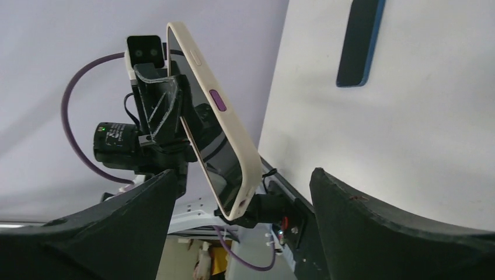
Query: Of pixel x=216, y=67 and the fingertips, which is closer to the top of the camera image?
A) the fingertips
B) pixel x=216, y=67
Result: B) pixel x=216, y=67
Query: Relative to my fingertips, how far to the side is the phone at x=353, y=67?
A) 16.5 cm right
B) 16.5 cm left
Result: A) 16.5 cm right
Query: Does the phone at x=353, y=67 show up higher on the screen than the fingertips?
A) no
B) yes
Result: B) yes
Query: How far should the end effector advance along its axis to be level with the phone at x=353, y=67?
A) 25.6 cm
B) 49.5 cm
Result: A) 25.6 cm
